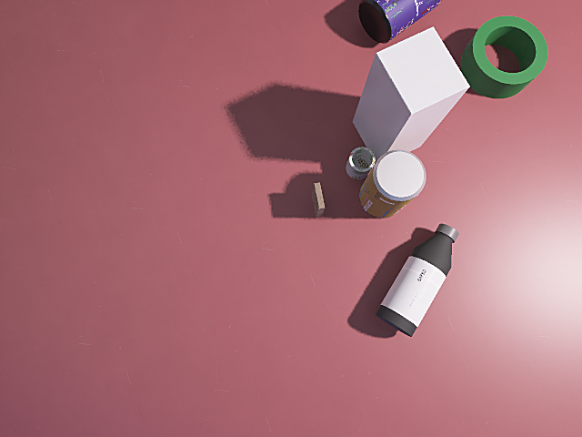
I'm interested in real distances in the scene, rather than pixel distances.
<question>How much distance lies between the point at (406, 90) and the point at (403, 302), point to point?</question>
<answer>0.27 m.</answer>
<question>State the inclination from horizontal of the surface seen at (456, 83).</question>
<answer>0 degrees.</answer>
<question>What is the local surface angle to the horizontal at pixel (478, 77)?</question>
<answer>90 degrees.</answer>
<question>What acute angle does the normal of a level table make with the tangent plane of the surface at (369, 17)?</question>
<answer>0 degrees.</answer>
